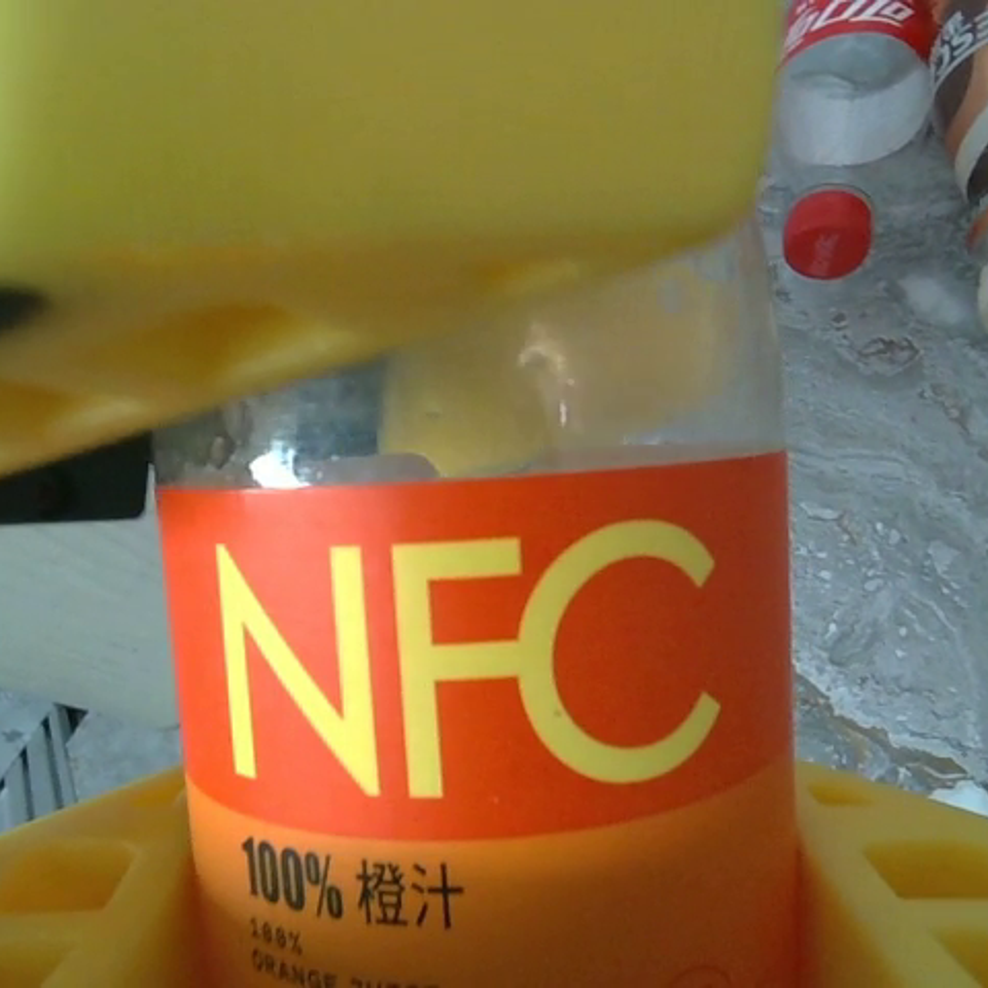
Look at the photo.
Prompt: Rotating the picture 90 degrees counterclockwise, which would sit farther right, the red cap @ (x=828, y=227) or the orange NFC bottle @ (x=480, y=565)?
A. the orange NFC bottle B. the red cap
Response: A

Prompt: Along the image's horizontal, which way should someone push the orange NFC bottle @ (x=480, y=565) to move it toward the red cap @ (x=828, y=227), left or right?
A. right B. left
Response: A

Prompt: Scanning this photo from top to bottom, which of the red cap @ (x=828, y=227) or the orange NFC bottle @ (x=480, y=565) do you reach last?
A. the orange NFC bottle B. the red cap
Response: A

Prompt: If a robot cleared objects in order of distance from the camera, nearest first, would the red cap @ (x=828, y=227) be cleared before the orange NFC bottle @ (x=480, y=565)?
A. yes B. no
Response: B

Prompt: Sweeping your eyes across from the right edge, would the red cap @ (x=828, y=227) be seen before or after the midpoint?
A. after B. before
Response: B

